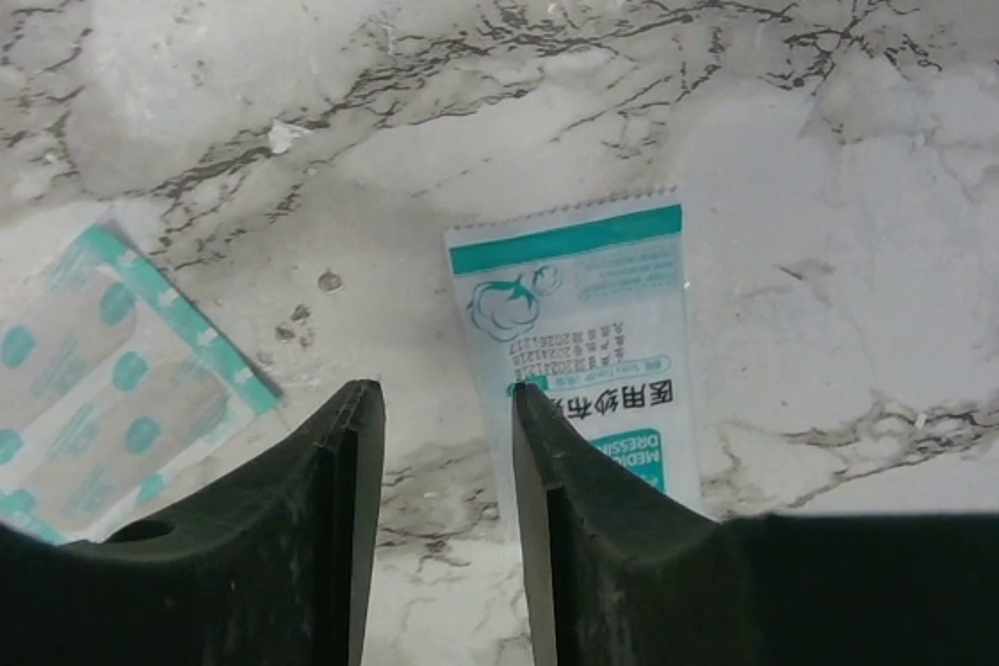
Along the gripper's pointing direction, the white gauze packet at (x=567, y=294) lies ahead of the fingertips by 1.5 in.
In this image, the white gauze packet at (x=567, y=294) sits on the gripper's right.
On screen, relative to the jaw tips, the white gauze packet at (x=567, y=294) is higher.
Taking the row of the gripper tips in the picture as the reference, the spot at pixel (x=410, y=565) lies below it.
